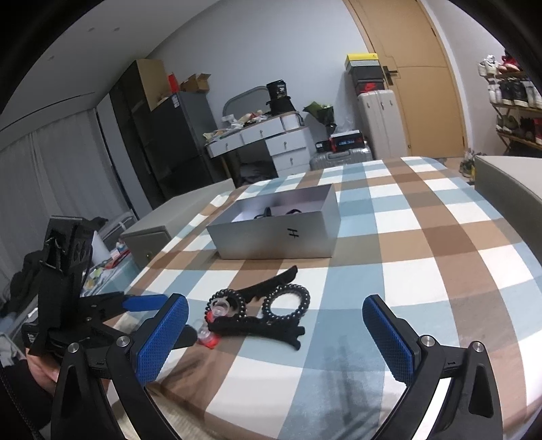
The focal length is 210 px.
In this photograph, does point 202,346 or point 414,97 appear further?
point 414,97

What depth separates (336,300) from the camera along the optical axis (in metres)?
0.194

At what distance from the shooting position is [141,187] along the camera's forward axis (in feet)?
8.271

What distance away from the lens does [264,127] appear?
64.15 inches

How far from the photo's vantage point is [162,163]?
2.205 m

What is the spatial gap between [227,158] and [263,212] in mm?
1979

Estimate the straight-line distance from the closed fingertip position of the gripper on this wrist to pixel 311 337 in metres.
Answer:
0.071

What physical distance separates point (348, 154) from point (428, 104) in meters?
1.260

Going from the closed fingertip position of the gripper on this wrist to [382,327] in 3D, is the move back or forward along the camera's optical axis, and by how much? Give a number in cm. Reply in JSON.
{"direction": "back", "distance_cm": 4.8}

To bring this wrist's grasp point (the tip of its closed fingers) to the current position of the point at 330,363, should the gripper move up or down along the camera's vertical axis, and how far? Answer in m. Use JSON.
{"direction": "down", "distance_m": 0.064}

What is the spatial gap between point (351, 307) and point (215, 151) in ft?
6.747

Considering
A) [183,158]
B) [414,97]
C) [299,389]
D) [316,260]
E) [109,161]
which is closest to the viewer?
[299,389]

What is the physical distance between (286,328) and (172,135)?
2.361 m

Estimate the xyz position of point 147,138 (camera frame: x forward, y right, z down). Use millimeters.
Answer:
(2058, -1621, -1220)

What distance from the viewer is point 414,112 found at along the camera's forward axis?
148.5 cm

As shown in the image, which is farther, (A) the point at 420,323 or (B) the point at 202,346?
(B) the point at 202,346

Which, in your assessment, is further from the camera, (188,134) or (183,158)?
(183,158)

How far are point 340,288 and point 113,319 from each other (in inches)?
14.93

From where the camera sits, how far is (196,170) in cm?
204.4

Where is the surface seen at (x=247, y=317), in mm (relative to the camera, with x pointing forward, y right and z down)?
(187, -27, 78)

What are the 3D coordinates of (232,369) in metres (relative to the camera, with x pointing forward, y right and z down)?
(0.155, -0.039, 0.120)

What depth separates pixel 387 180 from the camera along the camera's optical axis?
411 mm

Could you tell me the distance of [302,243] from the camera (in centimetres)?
25.8

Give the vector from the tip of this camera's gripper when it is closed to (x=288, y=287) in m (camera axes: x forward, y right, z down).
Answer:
(0.094, 0.012, 0.021)

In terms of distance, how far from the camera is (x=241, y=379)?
0.474 ft

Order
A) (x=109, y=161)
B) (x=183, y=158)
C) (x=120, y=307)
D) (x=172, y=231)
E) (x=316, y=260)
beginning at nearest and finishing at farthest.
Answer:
(x=120, y=307) < (x=316, y=260) < (x=172, y=231) < (x=183, y=158) < (x=109, y=161)

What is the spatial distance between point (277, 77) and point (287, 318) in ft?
7.528
